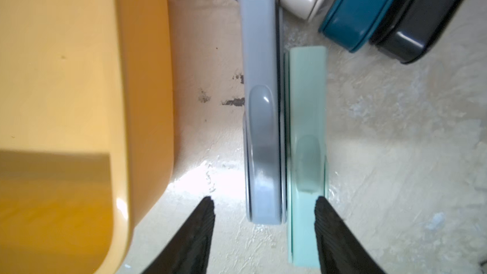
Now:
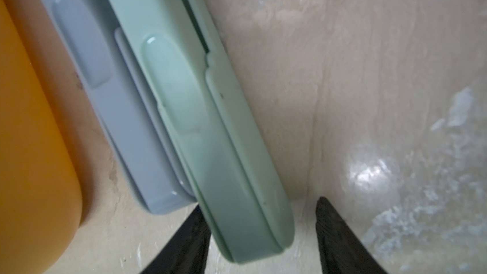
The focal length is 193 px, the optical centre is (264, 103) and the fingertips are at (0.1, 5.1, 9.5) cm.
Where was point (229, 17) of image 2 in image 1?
[331, 112]
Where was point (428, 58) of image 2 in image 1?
[431, 189]
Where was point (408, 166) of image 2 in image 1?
[395, 240]
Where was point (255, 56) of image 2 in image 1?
[337, 141]
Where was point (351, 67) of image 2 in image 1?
[389, 175]
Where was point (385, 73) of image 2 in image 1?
[405, 186]
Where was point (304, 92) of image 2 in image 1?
[356, 176]
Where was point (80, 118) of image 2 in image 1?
[190, 120]
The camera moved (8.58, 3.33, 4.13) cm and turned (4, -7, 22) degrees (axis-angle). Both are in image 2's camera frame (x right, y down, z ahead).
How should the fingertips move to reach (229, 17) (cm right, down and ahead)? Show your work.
In image 1: (331, 112)
Lens distortion: small
Without the rotation = (331, 112) rotated by (-4, 7, -22) degrees = (359, 94)
Shift in x = 359 − 229 = 130 px
Pixels from centre = 359 − 264 = 95 px
Depth = (focal length × move right − pixels from centre × move ahead) ÷ shift = (193 × 8.58 − 95 × 4.13) ÷ 130 = (1655.94 − 392.35) ÷ 130 = 1263.59 ÷ 130 = 9.7 cm
Right of the camera ≈ -1.7 cm
Down from the camera ≈ -4.0 cm
Offset = (right, down, depth) − fingertips = (-1.7, -4.0, 9.7) − (0.1, 5.1, 9.5) = (-1.8, -9.1, 0.2) cm
Would the fingertips close on that exact spot? no
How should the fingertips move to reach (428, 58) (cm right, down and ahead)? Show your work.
In image 1: (431, 189)
Lens distortion: small
Without the rotation = (431, 189) rotated by (-4, 7, -22) degrees = (510, 132)
Shift in x = 510 − 428 = 82 px
Pixels from centre = 510 − 264 = 246 px
Depth = (focal length × move right − pixels from centre × move ahead) ÷ shift = (193 × 8.58 − 246 × 4.13) ÷ 82 = (1655.94 − 1015.98) ÷ 82 = 639.96 ÷ 82 = 7.8 cm
Right of the camera = (x − centre x) × depth ÷ focal length = (428 − 264) × 7.8 ÷ 193 = 6.6 cm
Down from the camera = (y − centre y) × depth ÷ focal length = (58 − 103) × 7.8 ÷ 193 = -1.8 cm
Offset = (right, down, depth) − fingertips = (6.6, -1.8, 7.8) − (0.1, 5.1, 9.5) = (6.5, -6.9, -1.7) cm
Would the fingertips close on that exact spot? no
